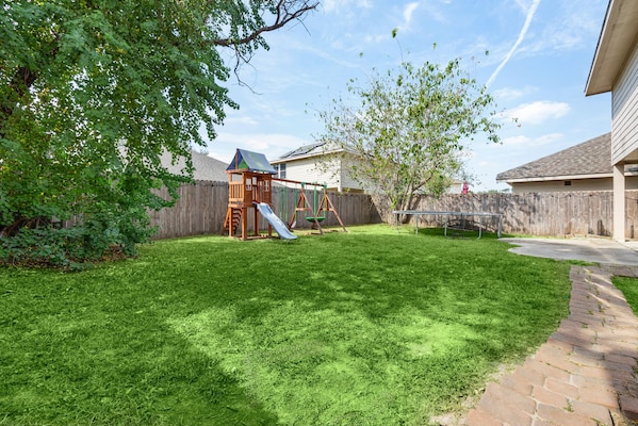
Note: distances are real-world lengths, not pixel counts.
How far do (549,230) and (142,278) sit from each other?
12.8 meters

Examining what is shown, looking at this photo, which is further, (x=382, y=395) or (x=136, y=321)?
(x=136, y=321)

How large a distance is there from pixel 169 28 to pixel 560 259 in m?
7.56

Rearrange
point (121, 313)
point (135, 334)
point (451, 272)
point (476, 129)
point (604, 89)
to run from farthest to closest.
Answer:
point (476, 129)
point (604, 89)
point (451, 272)
point (121, 313)
point (135, 334)

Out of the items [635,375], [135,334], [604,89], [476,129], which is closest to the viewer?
[635,375]

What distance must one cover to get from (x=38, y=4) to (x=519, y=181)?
1653 cm

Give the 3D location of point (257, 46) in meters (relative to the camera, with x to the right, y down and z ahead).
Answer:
(-1.52, -4.11, 7.36)

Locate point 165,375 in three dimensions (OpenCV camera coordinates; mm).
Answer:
(-855, 905, 1685)

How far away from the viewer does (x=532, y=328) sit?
7.80ft

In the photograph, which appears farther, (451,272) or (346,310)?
(451,272)

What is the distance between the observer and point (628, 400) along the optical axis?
147 centimetres

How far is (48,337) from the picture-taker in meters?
2.15

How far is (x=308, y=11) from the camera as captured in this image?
7.45 metres

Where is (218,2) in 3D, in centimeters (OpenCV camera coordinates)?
(-174, -365, 517)

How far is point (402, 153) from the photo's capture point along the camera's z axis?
1223cm

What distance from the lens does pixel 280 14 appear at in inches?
290

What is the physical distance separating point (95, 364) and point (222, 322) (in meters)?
0.86

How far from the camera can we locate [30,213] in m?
4.10

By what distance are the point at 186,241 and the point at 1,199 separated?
3900 millimetres

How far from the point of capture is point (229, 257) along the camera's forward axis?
533cm

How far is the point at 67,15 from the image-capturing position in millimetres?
3397

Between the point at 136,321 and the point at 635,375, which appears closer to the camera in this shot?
the point at 635,375

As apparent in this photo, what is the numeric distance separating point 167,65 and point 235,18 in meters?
2.40
